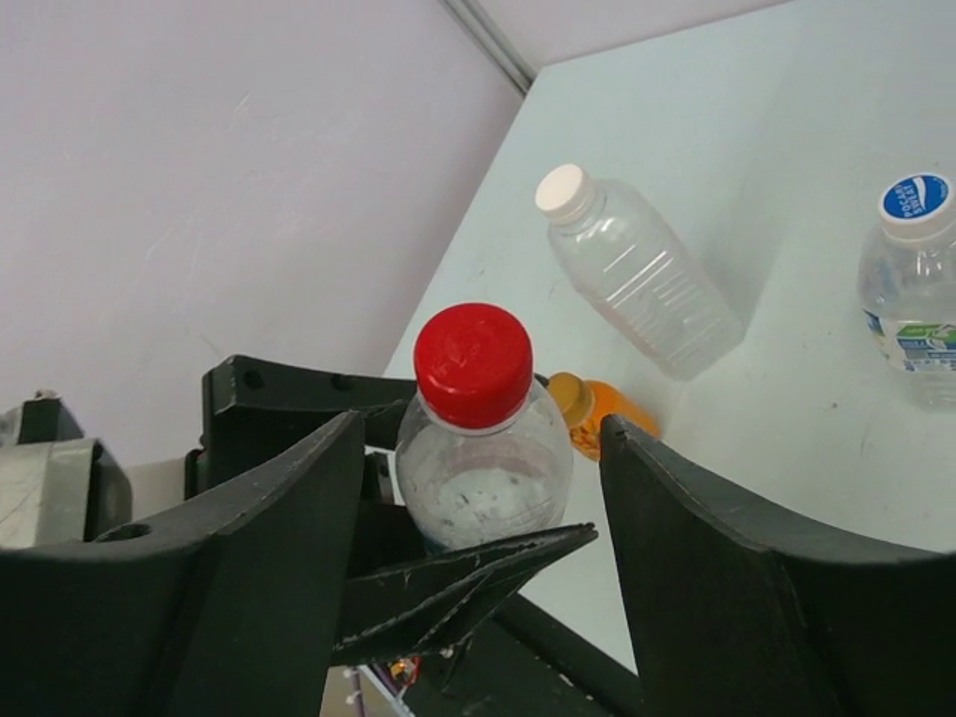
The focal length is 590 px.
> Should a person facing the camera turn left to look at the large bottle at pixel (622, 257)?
yes
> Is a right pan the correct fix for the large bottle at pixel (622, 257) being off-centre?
yes
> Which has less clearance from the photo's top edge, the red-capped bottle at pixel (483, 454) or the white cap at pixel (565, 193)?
the white cap
